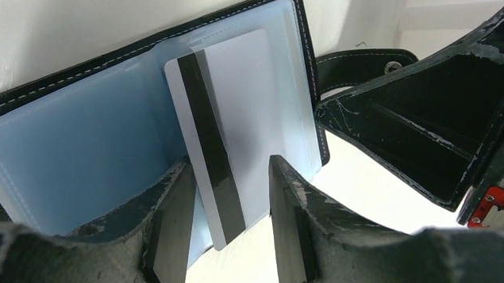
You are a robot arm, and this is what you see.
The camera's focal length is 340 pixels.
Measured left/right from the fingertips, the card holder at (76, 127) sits 5.3 centimeters left.
